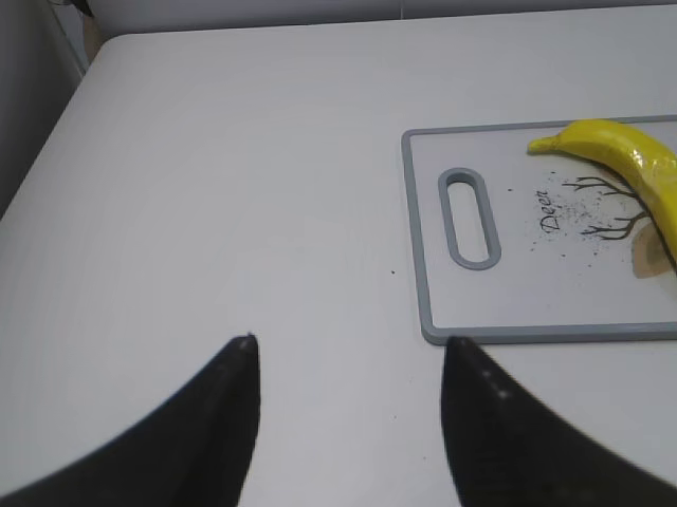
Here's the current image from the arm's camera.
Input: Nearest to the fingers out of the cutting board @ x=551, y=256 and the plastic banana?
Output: The cutting board
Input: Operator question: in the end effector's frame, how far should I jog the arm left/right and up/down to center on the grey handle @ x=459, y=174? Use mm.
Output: Right: 102 millimeters; down: 39 millimeters
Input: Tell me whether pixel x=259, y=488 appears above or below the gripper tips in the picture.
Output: Below
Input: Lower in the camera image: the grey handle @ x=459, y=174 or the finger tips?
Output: The finger tips
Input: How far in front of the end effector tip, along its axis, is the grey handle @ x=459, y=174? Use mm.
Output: About 360 millimeters
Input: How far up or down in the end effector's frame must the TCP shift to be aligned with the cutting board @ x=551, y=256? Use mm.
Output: Down: 83 millimeters
